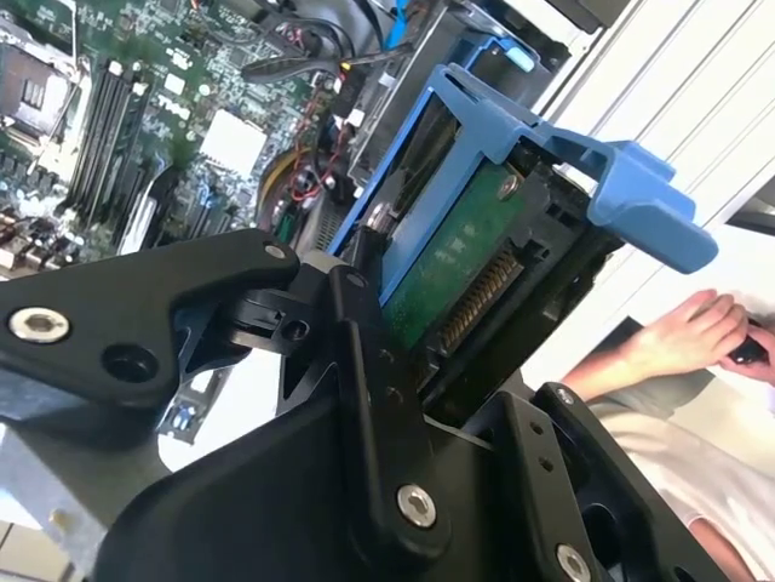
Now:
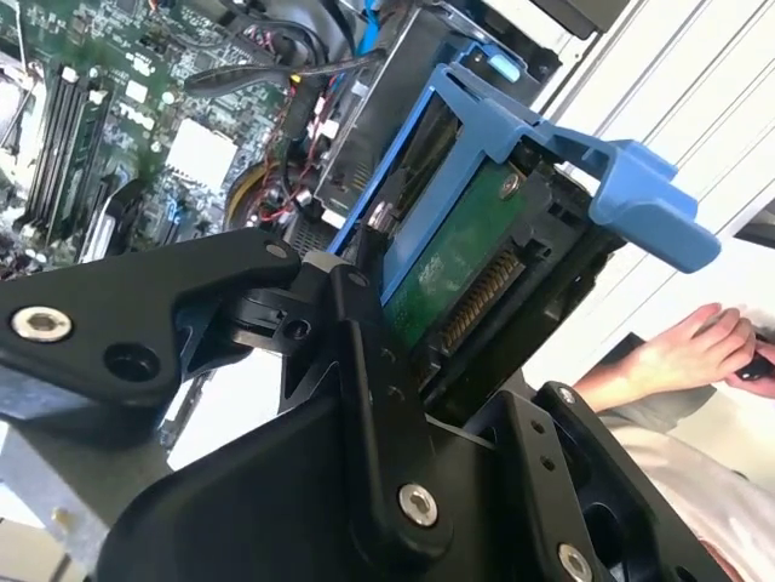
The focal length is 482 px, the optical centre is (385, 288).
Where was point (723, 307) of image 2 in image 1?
[718, 293]
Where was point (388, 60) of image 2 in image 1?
[416, 52]
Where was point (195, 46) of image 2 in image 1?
[231, 42]
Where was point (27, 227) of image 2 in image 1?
[68, 211]
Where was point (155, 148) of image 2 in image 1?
[190, 137]
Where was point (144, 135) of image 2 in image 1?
[180, 124]
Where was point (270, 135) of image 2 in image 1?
[298, 124]
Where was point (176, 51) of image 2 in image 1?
[212, 47]
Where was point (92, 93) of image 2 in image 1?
[136, 86]
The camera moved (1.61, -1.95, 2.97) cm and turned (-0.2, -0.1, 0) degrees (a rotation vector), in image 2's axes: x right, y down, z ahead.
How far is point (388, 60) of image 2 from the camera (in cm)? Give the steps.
Same point in image 1: (416, 52)
Lens distortion: small
Corrected for the turn = (416, 52) rotated by (0.2, 0.1, 0) degrees = (417, 50)
Disparity in x = 417 - 388 = 29 px
Pixels from centre = 417 - 385 = 32 px
Depth = (focal length * move right - pixels from centre * move ahead) / disparity = (482 * 1.61 - 32 * 2.97) / 29 = (776.02 - 95.04) / 29 = 680.98 / 29 = 23.5 cm
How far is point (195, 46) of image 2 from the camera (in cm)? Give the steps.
Same point in image 1: (231, 42)
Lens distortion: small
Corrected for the turn = (231, 42) rotated by (0.2, 0.1, 0) degrees = (232, 40)
Disparity in x = 232 - 195 = 37 px
Pixels from centre = 232 - 385 = -153 px
Depth = (focal length * move right - pixels from centre * move ahead) / disparity = (482 * 1.61 - (-153) * 2.97) / 37 = (776.02 - (-454.41)) / 37 = 1230.43 / 37 = 33.3 cm
